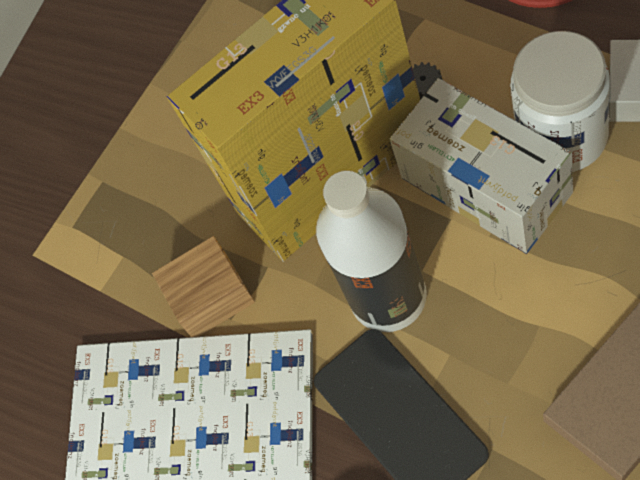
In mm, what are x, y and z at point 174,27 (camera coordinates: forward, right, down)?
(1169, -139, -204)

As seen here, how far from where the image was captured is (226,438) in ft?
3.21

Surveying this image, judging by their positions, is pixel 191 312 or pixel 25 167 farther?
pixel 25 167

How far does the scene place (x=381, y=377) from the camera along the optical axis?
974 millimetres

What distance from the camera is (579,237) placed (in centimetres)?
99.8

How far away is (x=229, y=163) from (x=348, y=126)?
122mm

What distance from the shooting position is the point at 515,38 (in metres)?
1.09

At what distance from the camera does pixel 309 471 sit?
95.3cm

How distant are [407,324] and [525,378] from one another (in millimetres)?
105

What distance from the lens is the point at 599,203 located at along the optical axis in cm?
100.6

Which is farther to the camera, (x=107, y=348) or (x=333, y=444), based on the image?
(x=107, y=348)

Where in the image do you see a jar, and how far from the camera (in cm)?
[564, 93], 93.1 cm

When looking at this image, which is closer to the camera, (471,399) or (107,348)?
(471,399)

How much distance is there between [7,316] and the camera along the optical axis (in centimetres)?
107.6

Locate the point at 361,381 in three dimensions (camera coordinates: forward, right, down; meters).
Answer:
(0.976, 0.033, 0.113)

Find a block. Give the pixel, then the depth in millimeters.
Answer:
[202,288], 1000 millimeters

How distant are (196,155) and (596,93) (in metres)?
0.37

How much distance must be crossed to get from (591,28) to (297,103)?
1.080ft

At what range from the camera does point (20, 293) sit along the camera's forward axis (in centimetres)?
108.3
